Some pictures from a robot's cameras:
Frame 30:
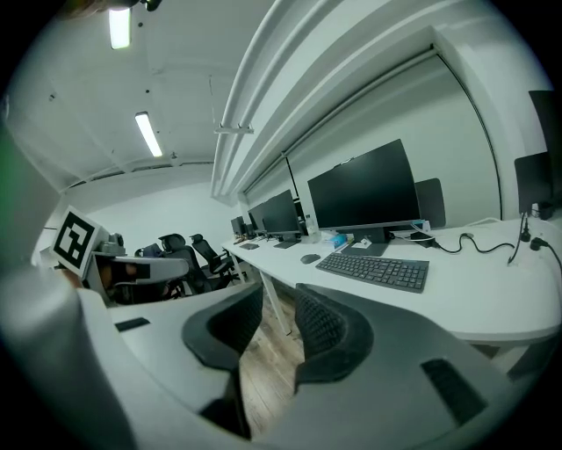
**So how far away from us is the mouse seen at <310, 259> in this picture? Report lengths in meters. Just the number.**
0.67

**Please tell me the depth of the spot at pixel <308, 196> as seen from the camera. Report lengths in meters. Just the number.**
1.48

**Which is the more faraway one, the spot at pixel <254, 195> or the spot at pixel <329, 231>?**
spot at pixel <254, 195>

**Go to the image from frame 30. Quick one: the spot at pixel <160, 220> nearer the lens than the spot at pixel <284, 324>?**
no

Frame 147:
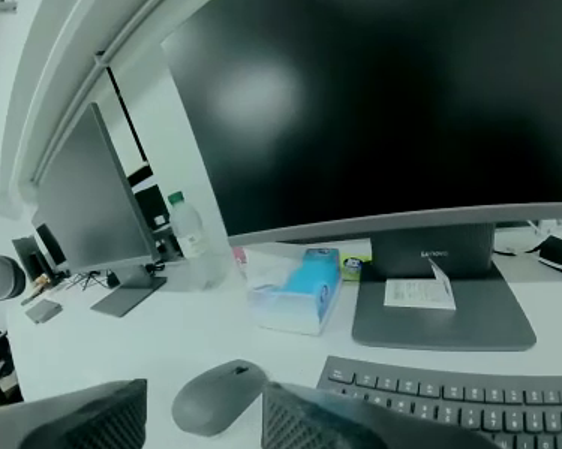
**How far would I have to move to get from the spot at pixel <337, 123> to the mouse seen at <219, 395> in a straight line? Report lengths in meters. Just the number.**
0.30

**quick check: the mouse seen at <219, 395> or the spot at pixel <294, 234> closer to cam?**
mouse seen at <219, 395>

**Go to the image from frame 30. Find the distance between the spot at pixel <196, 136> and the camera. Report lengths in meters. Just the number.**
2.39

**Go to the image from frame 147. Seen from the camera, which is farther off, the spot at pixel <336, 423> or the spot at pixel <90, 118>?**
spot at pixel <90, 118>

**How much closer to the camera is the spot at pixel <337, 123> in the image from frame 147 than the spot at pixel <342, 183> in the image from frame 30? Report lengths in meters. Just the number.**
0.37

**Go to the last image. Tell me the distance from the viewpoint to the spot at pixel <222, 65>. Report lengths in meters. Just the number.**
0.25

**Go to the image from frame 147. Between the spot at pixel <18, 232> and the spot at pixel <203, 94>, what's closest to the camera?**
spot at pixel <203, 94>

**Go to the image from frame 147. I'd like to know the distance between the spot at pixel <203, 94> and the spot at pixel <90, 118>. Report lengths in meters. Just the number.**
0.23

